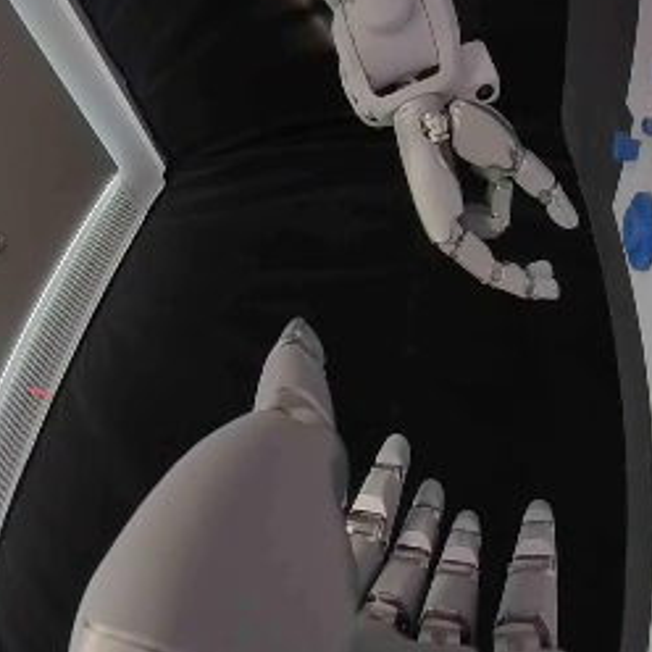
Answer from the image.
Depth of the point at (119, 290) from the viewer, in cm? 130.7 centimeters
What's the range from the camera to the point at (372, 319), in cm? 81.1 centimeters
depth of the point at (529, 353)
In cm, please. 63.7 centimeters
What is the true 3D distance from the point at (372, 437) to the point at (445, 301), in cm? 28.9 centimeters
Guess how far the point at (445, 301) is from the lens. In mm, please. 764 millimeters
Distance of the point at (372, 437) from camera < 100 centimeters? yes
